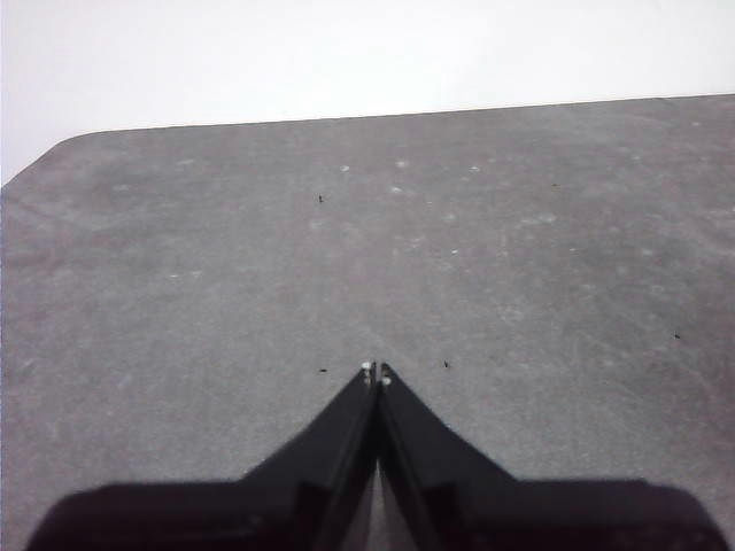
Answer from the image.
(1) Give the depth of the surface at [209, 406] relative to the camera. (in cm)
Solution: 28.9 cm
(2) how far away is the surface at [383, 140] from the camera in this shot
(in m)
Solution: 0.666 m
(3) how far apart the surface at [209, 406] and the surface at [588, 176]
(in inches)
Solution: 17.5 in
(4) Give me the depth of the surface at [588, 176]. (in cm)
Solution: 54.8 cm
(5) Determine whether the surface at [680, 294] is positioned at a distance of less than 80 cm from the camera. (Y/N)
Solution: Y
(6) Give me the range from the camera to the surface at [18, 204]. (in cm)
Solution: 52.9 cm
